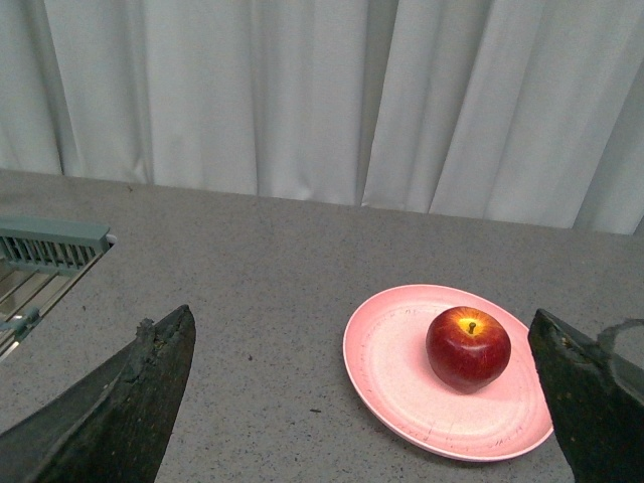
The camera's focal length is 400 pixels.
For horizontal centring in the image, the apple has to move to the left.
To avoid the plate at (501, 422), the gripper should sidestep left.
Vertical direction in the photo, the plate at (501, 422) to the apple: up.
